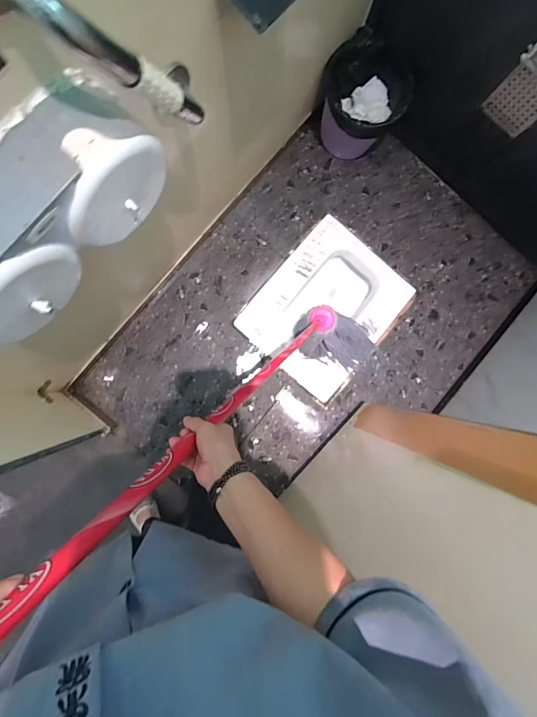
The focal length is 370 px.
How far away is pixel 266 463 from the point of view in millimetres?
1182

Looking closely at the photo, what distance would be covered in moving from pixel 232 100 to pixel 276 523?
0.830 metres

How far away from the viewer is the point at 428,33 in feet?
3.094

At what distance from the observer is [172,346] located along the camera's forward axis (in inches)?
46.12

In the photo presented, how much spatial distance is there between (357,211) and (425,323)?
17.18 inches

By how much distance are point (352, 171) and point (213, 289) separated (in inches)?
23.78

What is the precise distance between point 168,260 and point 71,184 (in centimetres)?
63.0

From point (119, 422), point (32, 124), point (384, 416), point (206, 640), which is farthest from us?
point (119, 422)

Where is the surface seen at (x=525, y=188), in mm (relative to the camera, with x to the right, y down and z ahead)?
(751, -495, 1081)

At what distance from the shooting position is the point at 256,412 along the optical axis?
1187 millimetres

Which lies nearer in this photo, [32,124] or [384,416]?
[32,124]

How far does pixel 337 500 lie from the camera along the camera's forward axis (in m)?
0.829

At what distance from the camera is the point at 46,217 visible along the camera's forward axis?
1.438ft

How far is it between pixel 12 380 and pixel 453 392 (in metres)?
1.254

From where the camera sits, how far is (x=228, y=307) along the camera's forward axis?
3.909ft

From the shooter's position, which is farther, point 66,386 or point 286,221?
point 286,221

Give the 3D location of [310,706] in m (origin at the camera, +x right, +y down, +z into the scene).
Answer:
(0.024, 0.197, 0.210)

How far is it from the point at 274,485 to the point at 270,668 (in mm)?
970

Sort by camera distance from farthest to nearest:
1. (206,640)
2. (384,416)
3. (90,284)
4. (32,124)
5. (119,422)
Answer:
1. (119,422)
2. (384,416)
3. (90,284)
4. (32,124)
5. (206,640)

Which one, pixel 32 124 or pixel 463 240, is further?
pixel 463 240

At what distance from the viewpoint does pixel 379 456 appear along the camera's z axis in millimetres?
845

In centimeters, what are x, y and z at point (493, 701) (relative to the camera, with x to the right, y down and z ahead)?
(12.7, 19.3, 20.9)

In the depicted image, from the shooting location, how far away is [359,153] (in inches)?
47.52
